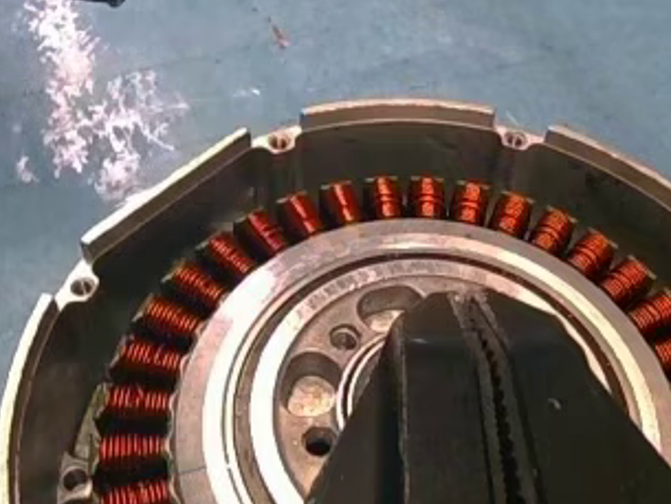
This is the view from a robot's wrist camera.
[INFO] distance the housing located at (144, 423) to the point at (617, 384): 5.9 centimetres.
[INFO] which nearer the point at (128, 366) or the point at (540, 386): The point at (540, 386).
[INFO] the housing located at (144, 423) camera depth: 10.5 centimetres.
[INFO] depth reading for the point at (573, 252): 12.4 centimetres.
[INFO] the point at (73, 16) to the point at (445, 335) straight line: 14.4 centimetres.
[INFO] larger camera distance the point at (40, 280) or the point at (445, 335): The point at (40, 280).
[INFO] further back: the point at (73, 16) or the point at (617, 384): The point at (73, 16).
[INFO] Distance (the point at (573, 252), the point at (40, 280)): 8.7 centimetres.
